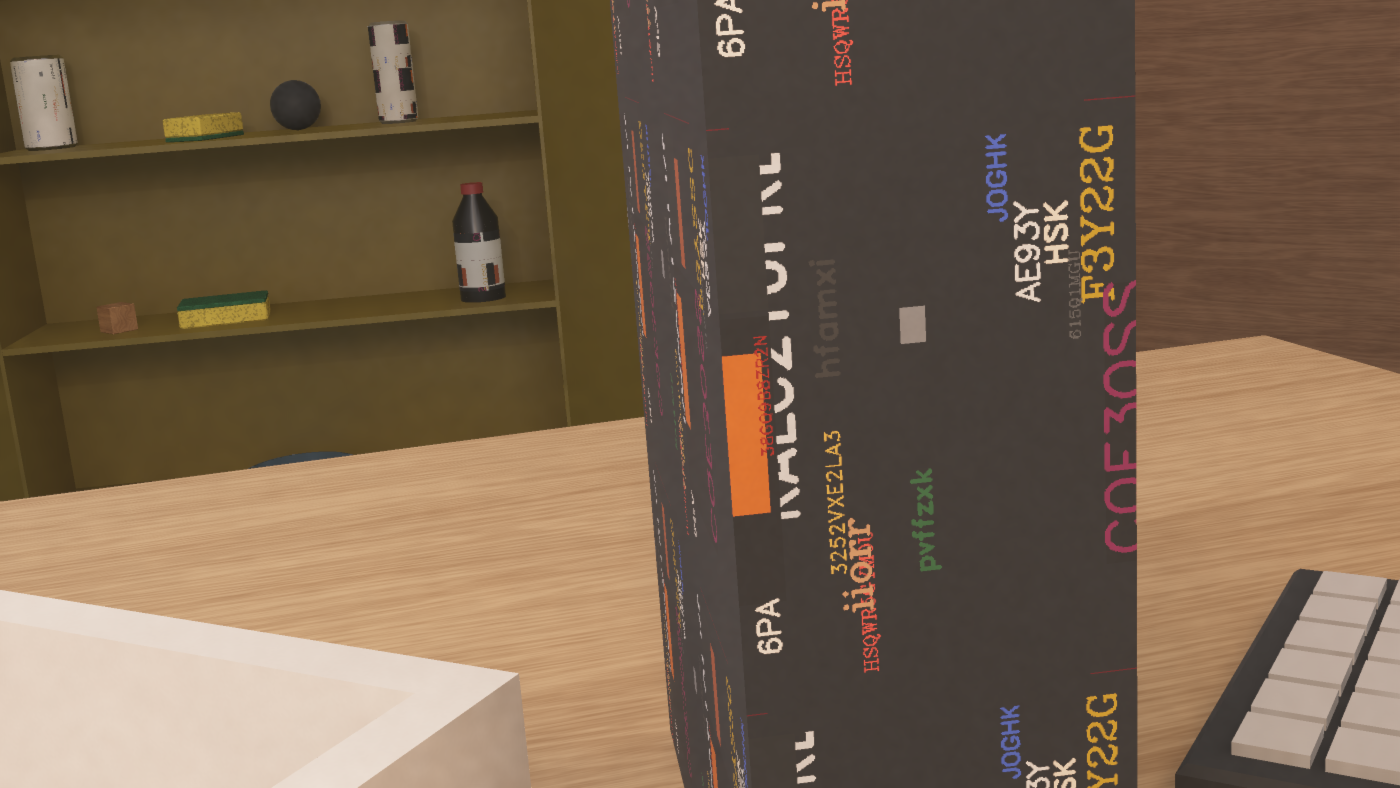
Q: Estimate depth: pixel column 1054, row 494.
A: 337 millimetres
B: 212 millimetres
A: B: 212 millimetres
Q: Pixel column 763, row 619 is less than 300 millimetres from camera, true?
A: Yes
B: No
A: A: Yes
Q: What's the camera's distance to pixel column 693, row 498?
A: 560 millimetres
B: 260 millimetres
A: B: 260 millimetres
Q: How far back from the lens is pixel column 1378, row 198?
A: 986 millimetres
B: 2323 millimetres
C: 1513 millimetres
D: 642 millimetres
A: B: 2323 millimetres
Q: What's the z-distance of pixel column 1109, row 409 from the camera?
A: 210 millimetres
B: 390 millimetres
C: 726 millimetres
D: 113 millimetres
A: A: 210 millimetres
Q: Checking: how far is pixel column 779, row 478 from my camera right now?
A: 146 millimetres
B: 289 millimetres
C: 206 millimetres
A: C: 206 millimetres
